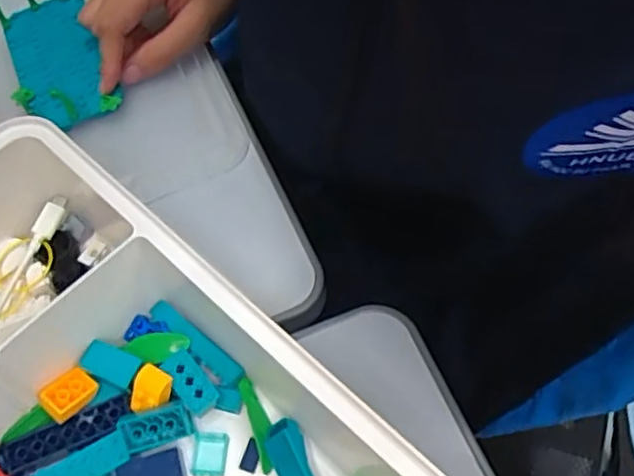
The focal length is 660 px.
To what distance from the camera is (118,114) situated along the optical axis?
1.400ft

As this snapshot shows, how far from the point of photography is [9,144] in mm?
335

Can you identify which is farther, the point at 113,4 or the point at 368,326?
the point at 113,4

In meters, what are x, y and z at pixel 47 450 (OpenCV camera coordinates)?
(-0.133, 0.104, 0.316)

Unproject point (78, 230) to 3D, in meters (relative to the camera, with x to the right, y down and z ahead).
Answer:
(-0.141, -0.004, 0.380)

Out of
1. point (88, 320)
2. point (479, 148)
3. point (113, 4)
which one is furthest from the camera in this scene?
point (113, 4)

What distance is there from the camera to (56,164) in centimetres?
36.1

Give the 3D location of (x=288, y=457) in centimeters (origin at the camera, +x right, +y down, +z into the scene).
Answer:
(-1.4, 10.2, 30.6)

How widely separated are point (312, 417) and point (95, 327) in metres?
0.117

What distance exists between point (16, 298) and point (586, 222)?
0.294 meters

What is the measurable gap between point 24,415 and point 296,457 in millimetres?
138

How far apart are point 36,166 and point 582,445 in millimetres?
438

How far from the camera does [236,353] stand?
0.334 metres

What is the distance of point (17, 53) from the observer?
1.496 feet

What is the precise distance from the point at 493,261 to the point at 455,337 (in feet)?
0.289

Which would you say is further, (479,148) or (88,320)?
(88,320)

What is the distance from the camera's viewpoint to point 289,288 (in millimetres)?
364

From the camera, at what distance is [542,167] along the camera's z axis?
272mm

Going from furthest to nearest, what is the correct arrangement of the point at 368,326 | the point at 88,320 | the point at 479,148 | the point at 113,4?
the point at 113,4, the point at 368,326, the point at 88,320, the point at 479,148

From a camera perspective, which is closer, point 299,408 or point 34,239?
point 299,408

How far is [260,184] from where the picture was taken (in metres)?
0.402

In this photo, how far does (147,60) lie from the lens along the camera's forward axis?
0.437 m

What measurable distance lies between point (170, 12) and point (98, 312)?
219mm
